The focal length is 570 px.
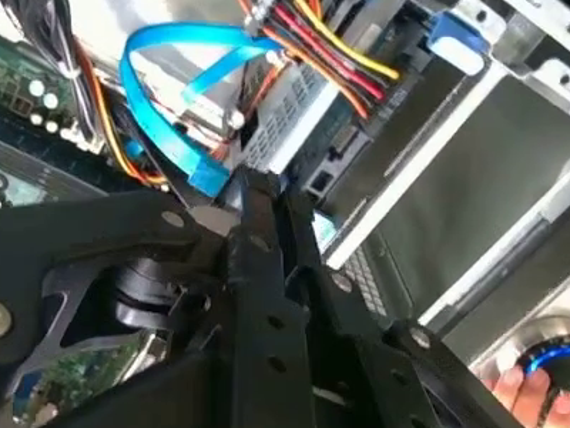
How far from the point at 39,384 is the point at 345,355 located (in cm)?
38.7

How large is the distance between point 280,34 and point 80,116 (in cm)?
13.2

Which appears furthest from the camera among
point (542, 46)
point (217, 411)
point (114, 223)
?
point (542, 46)

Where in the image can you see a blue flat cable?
(138, 99)

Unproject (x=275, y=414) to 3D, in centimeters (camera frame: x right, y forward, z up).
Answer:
(-0.1, 7.2, -2.6)

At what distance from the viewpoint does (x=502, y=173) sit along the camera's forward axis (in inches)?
9.55

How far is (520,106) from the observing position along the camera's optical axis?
25.5 centimetres

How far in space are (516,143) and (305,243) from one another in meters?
0.14

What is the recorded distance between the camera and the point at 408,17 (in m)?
0.19

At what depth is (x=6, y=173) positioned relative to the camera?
1.063 feet

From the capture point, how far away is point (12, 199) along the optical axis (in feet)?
1.11

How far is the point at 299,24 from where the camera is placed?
6.82 inches

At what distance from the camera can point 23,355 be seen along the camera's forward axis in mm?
65

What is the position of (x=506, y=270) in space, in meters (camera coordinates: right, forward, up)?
(0.077, 0.205, -0.020)

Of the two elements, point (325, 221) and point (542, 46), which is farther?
point (325, 221)

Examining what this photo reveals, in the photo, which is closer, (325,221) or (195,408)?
(195,408)

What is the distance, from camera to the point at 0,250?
0.258ft
